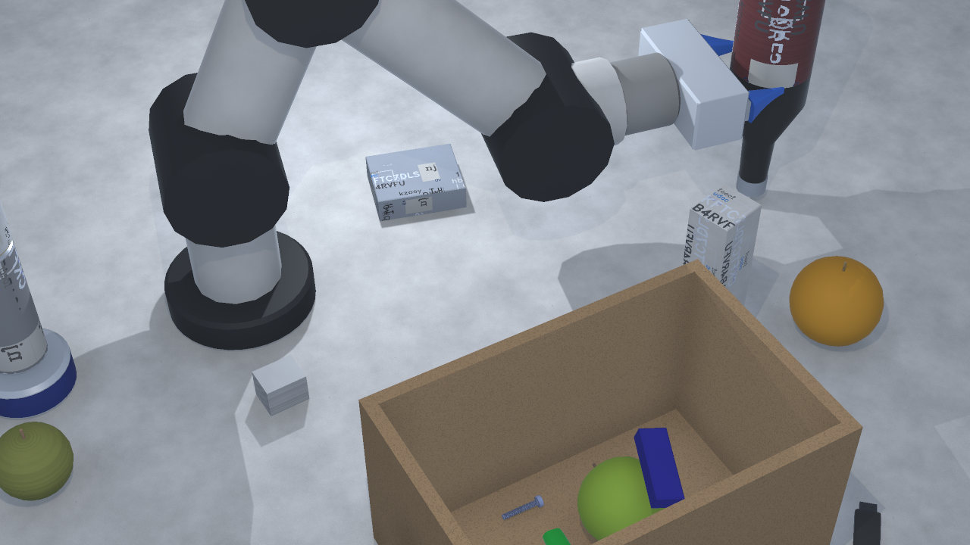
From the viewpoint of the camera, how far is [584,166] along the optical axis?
48.34 inches

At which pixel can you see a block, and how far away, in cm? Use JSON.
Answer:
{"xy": [280, 385], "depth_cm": 119.9}

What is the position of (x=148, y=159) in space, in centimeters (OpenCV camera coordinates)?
(-35.8, -12.1, 147.1)

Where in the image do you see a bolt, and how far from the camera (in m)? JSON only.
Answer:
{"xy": [521, 509], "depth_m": 1.127}

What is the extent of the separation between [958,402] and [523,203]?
1.525 feet

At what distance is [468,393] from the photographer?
1045 millimetres

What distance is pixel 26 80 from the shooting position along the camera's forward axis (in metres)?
1.575

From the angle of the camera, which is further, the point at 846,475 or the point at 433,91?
the point at 433,91

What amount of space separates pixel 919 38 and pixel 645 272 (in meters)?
0.528

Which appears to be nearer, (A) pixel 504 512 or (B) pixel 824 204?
(A) pixel 504 512

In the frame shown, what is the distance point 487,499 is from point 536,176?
287mm

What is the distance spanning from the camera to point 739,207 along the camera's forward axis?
1.130m

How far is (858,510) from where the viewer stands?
1.126 meters

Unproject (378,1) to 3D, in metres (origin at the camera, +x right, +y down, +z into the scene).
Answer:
(-0.082, -0.210, 1.069)

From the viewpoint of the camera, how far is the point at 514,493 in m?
1.146

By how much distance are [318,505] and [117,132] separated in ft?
1.851

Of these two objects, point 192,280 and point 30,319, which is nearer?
point 30,319

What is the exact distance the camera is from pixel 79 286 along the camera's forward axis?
1.332 metres

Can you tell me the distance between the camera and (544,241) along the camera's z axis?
1.373 meters
